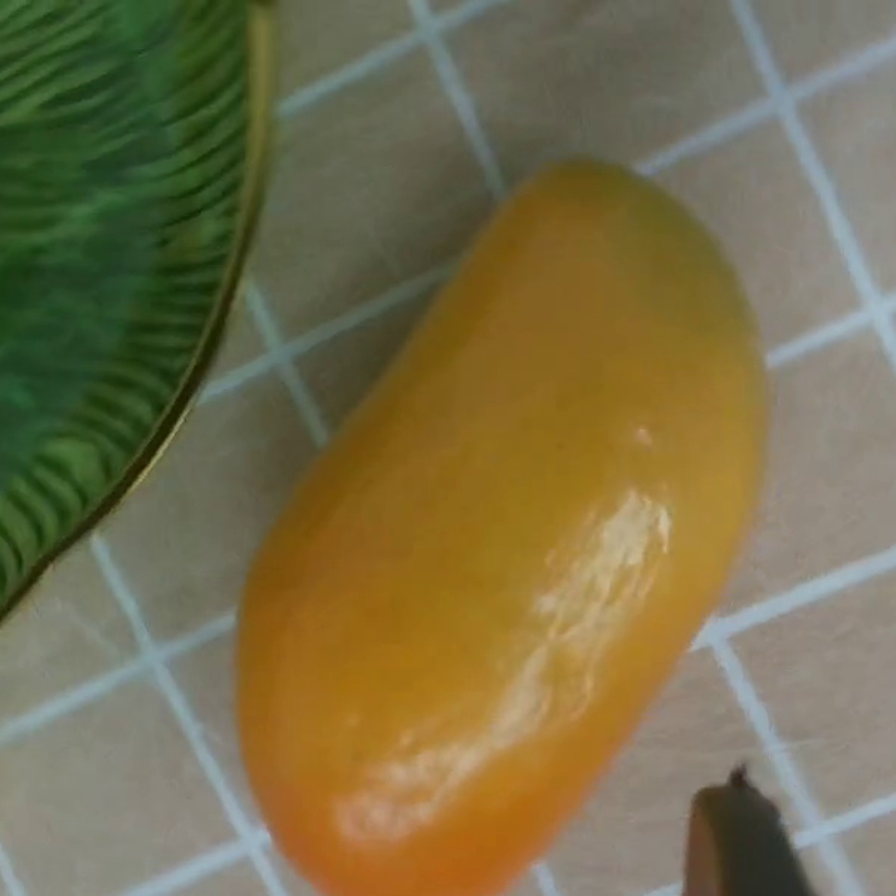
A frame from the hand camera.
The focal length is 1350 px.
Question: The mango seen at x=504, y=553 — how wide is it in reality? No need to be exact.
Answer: approximately 63 mm

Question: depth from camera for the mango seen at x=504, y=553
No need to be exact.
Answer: approximately 198 mm

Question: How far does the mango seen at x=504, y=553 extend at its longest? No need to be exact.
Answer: approximately 114 mm

